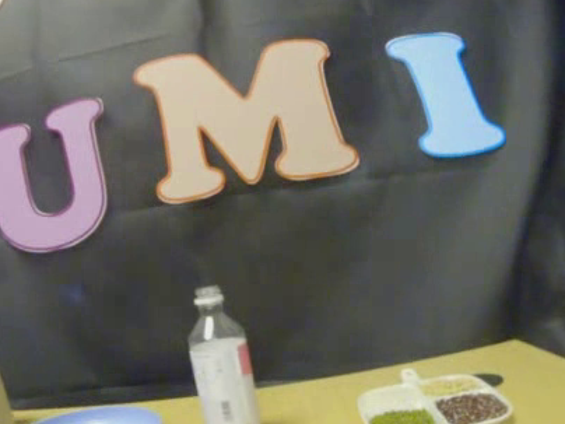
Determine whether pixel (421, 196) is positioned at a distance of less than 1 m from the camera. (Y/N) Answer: Y
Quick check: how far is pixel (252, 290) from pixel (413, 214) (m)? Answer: 0.304
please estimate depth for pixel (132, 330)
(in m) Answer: 0.748
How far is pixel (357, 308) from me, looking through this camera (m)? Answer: 0.728
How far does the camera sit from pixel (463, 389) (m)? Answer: 0.430
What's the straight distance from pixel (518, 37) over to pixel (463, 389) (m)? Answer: 0.802
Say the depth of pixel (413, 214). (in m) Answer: 0.739
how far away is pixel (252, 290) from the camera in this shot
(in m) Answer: 0.748
